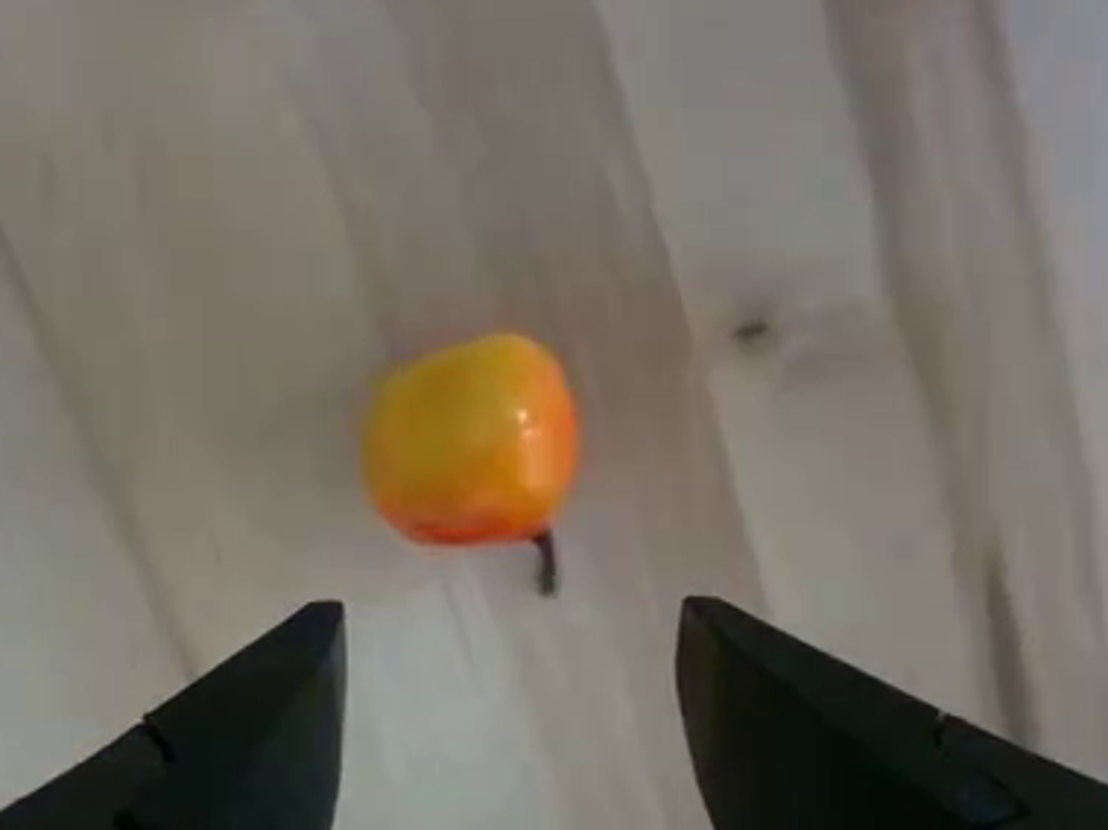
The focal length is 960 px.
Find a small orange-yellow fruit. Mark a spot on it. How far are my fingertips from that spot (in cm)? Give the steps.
Where the fingertips would meet: pixel (537, 654), depth ≈ 10.9 cm
Small orange-yellow fruit: pixel (475, 439), depth ≈ 12.2 cm
Forward = object depth - fingertip depth = 12.2 - 10.9 = 1.3 cm
Right of the fingertips ≈ -0.7 cm
Down from the fingertips ≈ -2.5 cm
Straight-line distance = √(forward² + right² + down²) = √(1.3² + (-0.7)² + (-2.5)²) = 2.9 cm
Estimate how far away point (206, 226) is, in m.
0.134
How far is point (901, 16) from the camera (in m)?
0.134
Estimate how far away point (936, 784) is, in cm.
6.4
